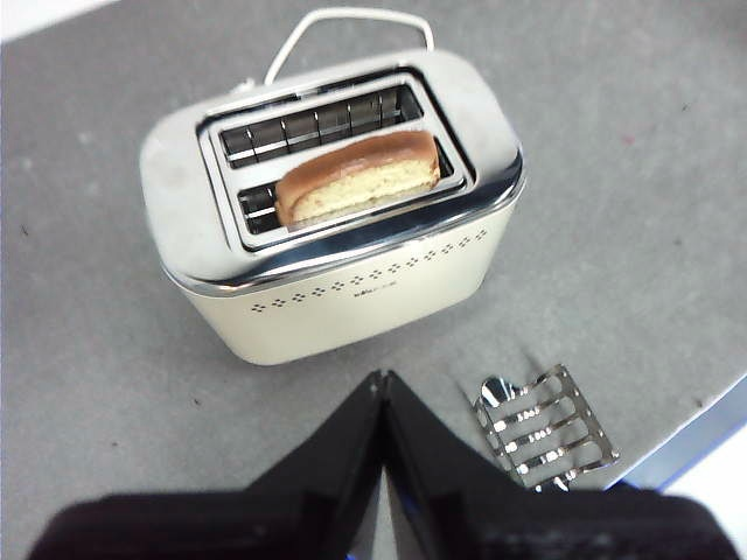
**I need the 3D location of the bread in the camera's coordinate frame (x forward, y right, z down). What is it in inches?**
(12.3, -0.2, -2.6)

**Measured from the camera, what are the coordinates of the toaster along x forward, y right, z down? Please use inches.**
(13.1, -2.2, 0.3)

